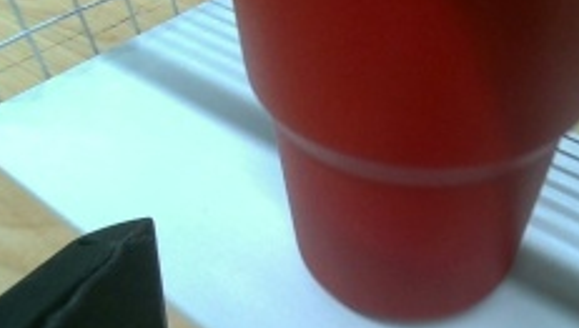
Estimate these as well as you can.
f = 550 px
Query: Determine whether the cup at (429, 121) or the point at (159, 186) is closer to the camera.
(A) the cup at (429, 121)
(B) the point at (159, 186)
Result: A
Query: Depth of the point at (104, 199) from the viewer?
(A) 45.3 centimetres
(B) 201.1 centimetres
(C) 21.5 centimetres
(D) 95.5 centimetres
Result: C
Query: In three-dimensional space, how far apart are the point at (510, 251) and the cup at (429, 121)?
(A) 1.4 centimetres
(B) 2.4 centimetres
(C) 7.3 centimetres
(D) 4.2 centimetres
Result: C
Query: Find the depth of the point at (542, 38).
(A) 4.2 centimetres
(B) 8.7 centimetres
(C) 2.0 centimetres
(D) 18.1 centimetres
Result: B
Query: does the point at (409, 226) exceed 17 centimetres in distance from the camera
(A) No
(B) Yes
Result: A
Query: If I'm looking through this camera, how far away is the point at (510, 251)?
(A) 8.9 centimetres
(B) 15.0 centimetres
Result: B
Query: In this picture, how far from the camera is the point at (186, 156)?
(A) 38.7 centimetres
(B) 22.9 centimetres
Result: B
